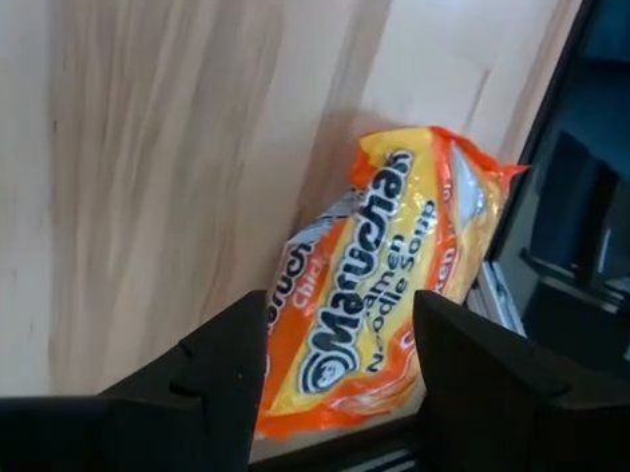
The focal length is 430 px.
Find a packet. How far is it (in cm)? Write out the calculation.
Location: (377, 292)
Opposite edges: (301, 432), (443, 128)
Span in pixels = √((443 − 301)² + (432 − 128)²) = 336 px
True span ≈ 12.4 cm
Depth = focal length × true span / span in pixels = 430 × 12.4 / 336 = 15.9 cm
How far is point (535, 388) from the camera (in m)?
0.060
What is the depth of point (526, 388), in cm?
6.2
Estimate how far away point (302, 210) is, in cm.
17.1
